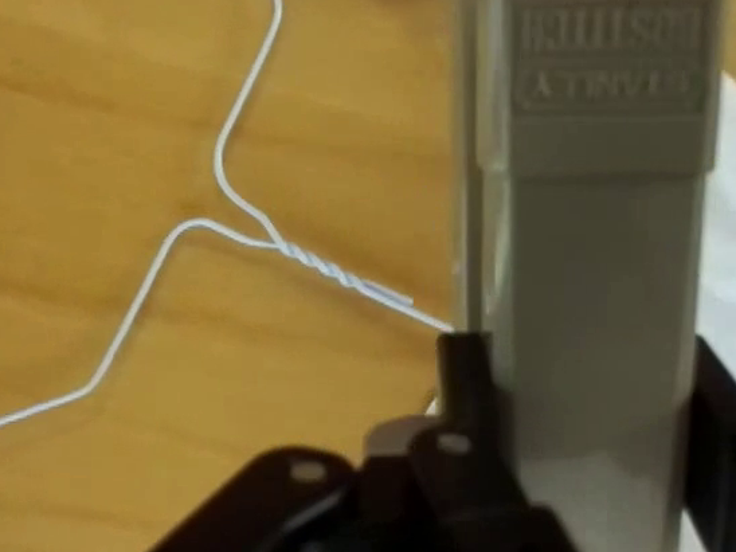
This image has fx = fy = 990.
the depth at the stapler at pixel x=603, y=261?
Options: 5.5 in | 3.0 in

5.5 in

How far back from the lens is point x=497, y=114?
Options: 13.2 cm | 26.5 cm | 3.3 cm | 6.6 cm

13.2 cm

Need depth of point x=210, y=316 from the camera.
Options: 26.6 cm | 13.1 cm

26.6 cm

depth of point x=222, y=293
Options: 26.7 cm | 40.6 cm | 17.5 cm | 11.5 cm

26.7 cm

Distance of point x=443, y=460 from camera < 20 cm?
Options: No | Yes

Yes

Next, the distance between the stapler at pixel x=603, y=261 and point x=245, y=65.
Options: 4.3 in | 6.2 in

6.2 in

